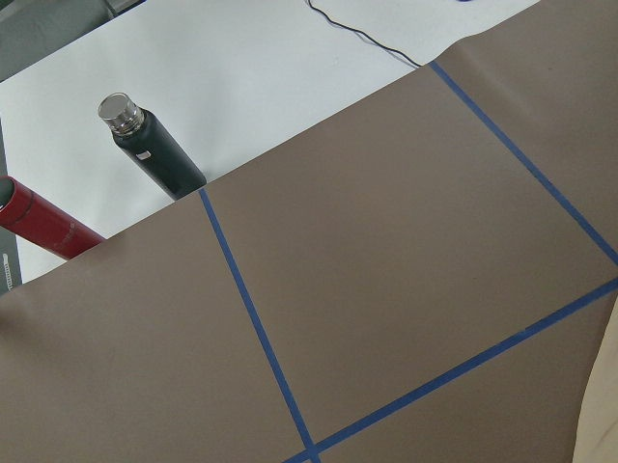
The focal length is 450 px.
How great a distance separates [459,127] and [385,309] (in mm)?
277

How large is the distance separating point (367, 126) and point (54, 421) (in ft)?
1.91

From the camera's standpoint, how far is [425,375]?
50.0 centimetres

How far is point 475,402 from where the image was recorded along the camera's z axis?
477mm

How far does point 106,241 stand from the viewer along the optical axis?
68.2 centimetres

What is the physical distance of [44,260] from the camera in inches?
31.39

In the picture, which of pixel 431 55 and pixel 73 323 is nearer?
pixel 73 323

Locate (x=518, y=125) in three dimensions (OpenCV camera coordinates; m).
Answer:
(0.280, -0.146, 0.603)

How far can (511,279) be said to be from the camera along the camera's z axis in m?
0.52

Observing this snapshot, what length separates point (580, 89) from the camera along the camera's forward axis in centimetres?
60.5

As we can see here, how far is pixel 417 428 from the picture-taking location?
0.48 m

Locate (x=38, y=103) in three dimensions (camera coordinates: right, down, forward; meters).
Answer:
(-0.625, -0.301, 1.031)

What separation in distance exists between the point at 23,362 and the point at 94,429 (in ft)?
0.53

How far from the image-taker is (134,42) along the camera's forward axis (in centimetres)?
104.3

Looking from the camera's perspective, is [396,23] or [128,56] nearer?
[396,23]

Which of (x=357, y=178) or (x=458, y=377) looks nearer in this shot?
(x=458, y=377)

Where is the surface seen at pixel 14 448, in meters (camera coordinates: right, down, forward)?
(-0.380, 0.277, 0.575)

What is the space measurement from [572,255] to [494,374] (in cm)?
16.7

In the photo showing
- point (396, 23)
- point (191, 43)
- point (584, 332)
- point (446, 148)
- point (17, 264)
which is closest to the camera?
point (584, 332)

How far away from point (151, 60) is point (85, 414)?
29.80 inches

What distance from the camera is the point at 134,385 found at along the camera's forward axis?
0.57m

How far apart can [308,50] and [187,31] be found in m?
0.31

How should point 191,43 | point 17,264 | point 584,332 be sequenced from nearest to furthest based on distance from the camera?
point 584,332 < point 17,264 < point 191,43
